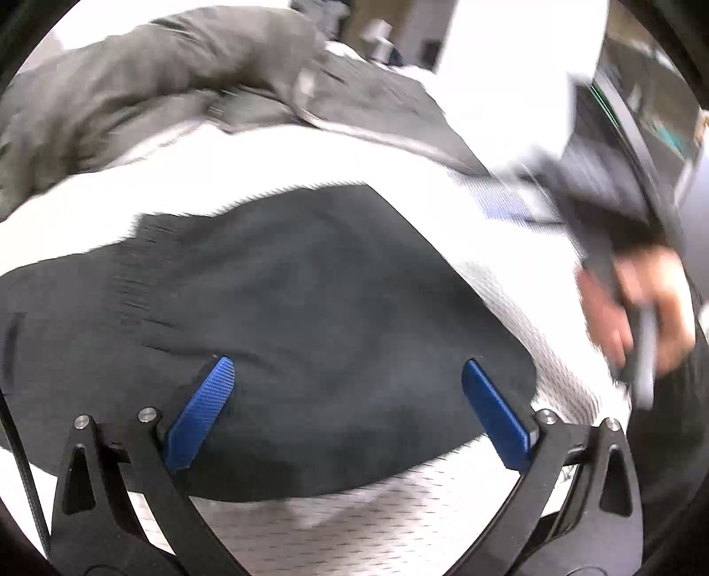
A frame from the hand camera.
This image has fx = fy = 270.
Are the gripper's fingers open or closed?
Open
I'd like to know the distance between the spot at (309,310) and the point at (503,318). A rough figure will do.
~222mm
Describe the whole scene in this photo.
A gripper with two dark fingers and blue pads reaches over a dark piece of cloth lying on a white, textured surface. Bunched grey-green bedding lies behind the cloth. On the right, a person's hand holds a blurry dark device, with a cluttered, out-of-focus background beyond.
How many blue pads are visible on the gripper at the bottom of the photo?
Two
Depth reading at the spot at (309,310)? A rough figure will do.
~210mm
